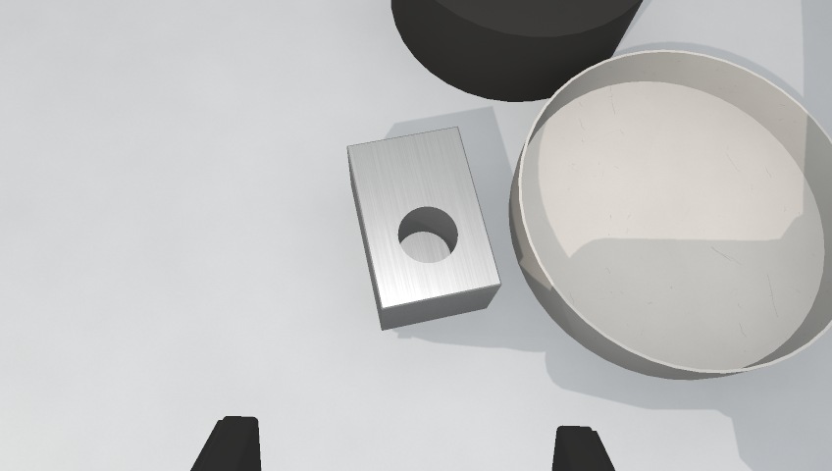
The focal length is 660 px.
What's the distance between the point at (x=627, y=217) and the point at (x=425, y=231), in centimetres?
9
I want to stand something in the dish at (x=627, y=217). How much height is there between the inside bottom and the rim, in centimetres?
2
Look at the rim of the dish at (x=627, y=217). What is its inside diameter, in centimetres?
13
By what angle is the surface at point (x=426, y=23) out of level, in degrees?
90
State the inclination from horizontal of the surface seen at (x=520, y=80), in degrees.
90
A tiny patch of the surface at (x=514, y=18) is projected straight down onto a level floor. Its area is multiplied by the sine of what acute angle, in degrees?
90
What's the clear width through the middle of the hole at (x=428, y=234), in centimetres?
2
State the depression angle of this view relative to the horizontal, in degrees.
70
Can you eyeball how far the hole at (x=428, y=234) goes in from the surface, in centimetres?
3
